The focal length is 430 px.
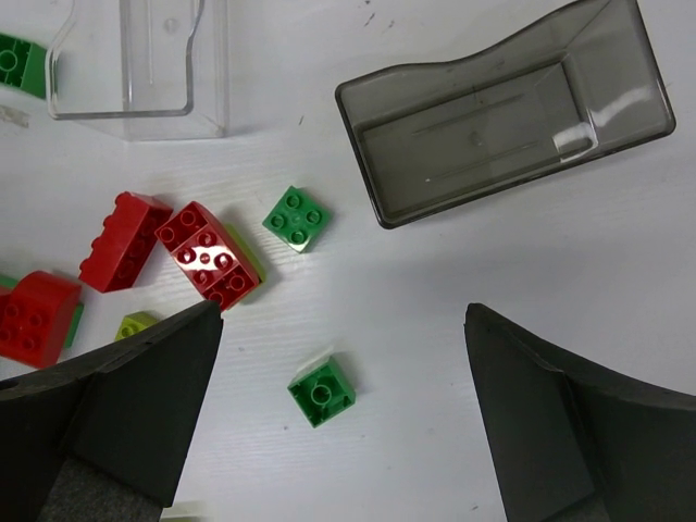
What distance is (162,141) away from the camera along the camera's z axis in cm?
29.0

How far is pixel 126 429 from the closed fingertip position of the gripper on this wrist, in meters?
0.075

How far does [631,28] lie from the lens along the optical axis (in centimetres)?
22.1

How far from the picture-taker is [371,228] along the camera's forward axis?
28.7 centimetres

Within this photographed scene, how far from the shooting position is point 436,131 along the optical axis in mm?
283

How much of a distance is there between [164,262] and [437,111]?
21.2cm

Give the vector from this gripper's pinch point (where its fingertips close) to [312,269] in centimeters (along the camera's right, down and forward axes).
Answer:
(-2.5, -1.2, 14.0)

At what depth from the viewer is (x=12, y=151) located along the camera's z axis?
29.4 cm

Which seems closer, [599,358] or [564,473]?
[564,473]

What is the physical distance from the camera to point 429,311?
288 mm

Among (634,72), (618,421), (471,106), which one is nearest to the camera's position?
(618,421)

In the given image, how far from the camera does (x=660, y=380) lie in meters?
0.283

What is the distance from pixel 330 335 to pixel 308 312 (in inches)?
0.84

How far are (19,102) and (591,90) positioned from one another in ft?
1.273

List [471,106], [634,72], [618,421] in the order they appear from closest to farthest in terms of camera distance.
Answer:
[618,421]
[634,72]
[471,106]

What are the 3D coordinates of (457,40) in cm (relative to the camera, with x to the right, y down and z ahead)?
(6.6, -14.4, 28.0)

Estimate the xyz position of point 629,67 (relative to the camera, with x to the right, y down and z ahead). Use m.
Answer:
(0.149, -0.104, 0.232)

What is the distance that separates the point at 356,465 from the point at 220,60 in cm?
29.2

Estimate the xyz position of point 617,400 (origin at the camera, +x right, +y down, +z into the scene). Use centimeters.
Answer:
(4.1, 2.2, 6.6)

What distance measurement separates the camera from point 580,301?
28.4 cm

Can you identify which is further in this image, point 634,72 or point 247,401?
point 247,401

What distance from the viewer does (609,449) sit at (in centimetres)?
6.3

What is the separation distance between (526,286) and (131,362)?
0.252 m

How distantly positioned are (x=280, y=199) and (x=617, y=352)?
24.9cm

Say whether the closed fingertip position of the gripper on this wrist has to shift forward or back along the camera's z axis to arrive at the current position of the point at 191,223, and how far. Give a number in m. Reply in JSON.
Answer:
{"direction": "forward", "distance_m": 0.100}

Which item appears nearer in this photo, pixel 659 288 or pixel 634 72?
pixel 634 72

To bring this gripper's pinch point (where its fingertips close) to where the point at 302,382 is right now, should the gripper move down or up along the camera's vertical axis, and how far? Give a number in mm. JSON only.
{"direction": "down", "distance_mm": 61}
